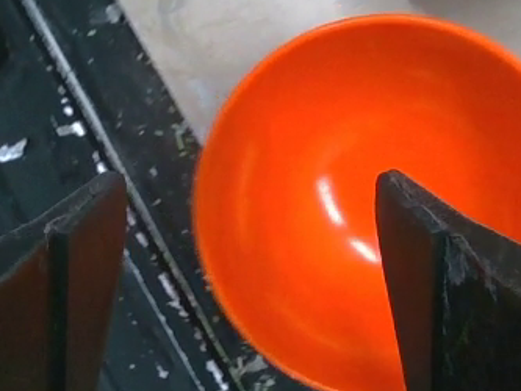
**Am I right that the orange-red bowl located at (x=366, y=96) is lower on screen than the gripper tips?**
No.

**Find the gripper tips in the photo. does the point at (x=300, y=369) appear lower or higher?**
In the photo, the point at (x=300, y=369) appears lower than the gripper tips.

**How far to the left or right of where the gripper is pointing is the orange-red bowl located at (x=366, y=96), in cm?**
To be in line with the orange-red bowl, the fingertips should slide 3.8 cm right.

